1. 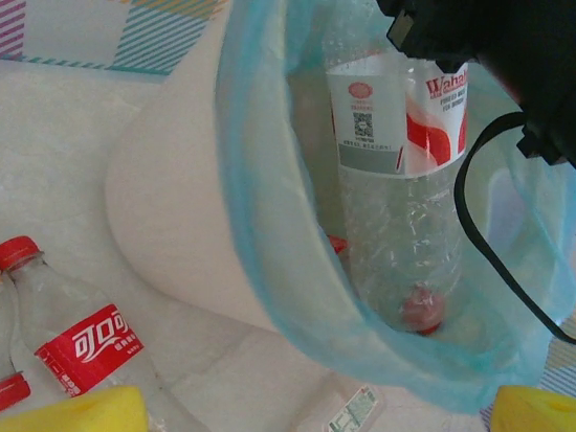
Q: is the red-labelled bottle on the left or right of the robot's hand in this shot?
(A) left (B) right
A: (A) left
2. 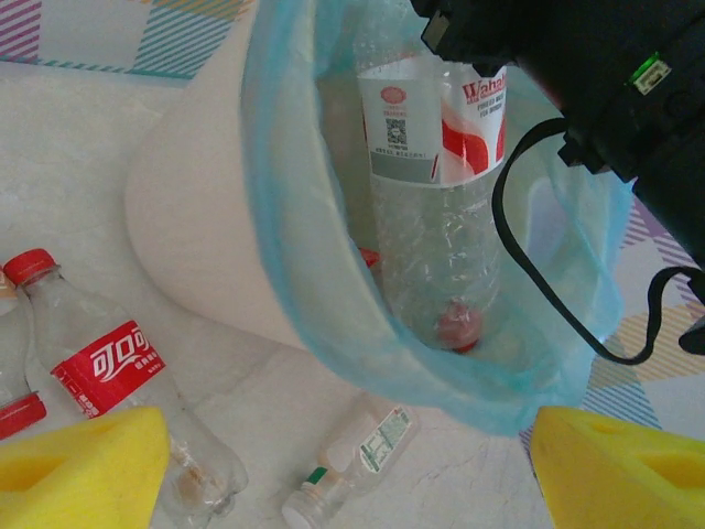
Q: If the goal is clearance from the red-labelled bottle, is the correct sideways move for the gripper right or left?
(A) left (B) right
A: (B) right
